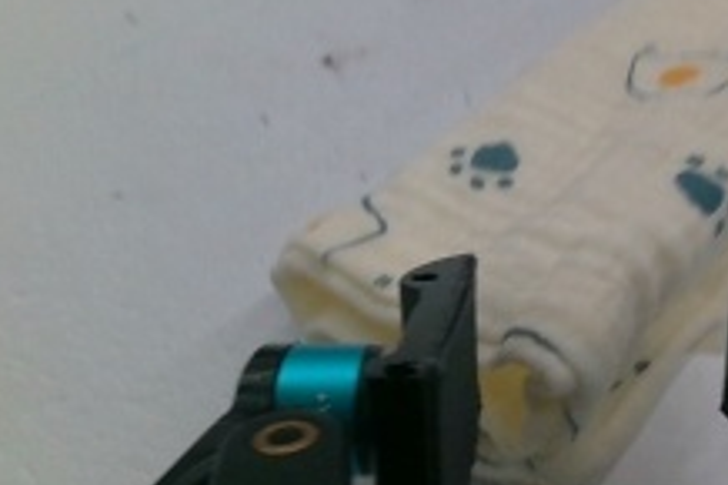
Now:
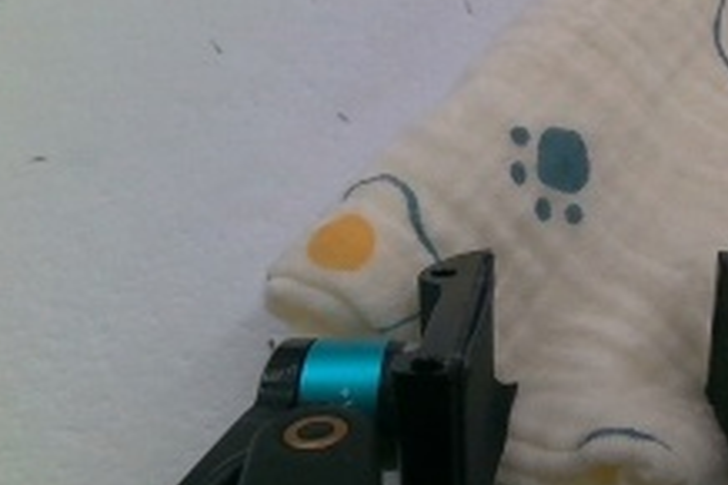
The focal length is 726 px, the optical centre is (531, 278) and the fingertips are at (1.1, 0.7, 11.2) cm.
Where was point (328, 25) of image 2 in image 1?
[355, 106]
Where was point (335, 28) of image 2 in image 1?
[359, 109]
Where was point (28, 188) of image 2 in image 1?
[107, 217]
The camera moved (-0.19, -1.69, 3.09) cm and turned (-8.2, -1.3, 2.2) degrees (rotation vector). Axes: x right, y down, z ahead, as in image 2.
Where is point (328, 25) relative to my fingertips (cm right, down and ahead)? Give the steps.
Match in image 1: (355, 106)
Lens distortion: small
With the camera's turn undone = (355, 106) rotated by (8.2, 1.3, -2.2) degrees = (356, 0)
Parallax in x = 356 - 328 = 28 px
Pixels from centre = 356 - 531 = -175 px
Depth = (focal length * move right - pixels from centre * move ahead) / parallax = (726 * (-0.19) - (-175) * 3.09) / 28 = (-137.94 - (-540.75)) / 28 = 402.81 / 28 = 14.4 cm
Right of the camera = (x - centre x) * depth / focal length = (328 - 531) * 14.4 / 726 = -4.0 cm
Down from the camera = (y - centre y) * depth / focal length = (25 - 278) * 14.4 / 726 = -5.0 cm
Offset = (right, down, depth) - fingertips = (-4.0, -5.0, 14.4) - (1.1, 0.7, 11.2) = (-5.1, -5.7, 3.2) cm
Would closing now pinch that exact spot? no
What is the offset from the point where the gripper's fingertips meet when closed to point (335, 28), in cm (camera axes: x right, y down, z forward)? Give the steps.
Match in image 1: (359, 109)
Lens distortion: small
With the camera's turn undone = (359, 109) rotated by (8.2, 1.3, -2.2) degrees = (360, 3)
Parallax in x = 360 - 335 = 25 px
Pixels from centre = 360 - 531 = -171 px
Depth = (focal length * move right - pixels from centre * move ahead) / parallax = (726 * (-0.19) - (-171) * 3.09) / 25 = (-137.94 - (-528.39)) / 25 = 390.45 / 25 = 15.6 cm
Right of the camera = (x - centre x) * depth / focal length = (335 - 531) * 15.6 / 726 = -4.2 cm
Down from the camera = (y - centre y) * depth / focal length = (28 - 278) * 15.6 / 726 = -5.4 cm
Offset = (right, down, depth) - fingertips = (-4.2, -5.4, 15.6) - (1.1, 0.7, 11.2) = (-5.3, -6.1, 4.4) cm
Would closing now pinch that exact spot? no
